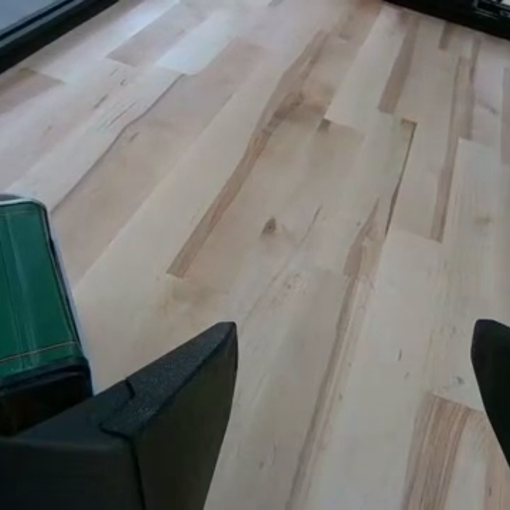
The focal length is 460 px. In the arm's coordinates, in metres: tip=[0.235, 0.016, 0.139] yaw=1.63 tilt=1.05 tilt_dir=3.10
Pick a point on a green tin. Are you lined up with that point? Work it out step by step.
Green tin: at (14, 289)
Going straight down, the gripper lands at: (284, 492)
Error right in the image ≈ -0.104 m
Error up in the image ≈ 0.033 m
Image right, in the arm's axes = (cos(yaw), sin(yaw)) = (cos(1.63), sin(1.63)) = (-0.059, 0.998)
Image up, in the arm's axes = (-sin(yaw), cos(yaw)) = (-0.998, -0.059)
Move = error right · image right + error up · image up = -0.104 · (-0.059, 0.998) + 0.033 · (-0.998, -0.059) = (-0.027, -0.106) m
Target = tip + move = (0.235, 0.016) + (-0.027, -0.106) = (0.208, -0.090) m
Distance to move = √((-0.027)² + (-0.106)²) = 0.109 m
Lined up (within 0.02 m)? 0.109 ≥ 0.02, so no
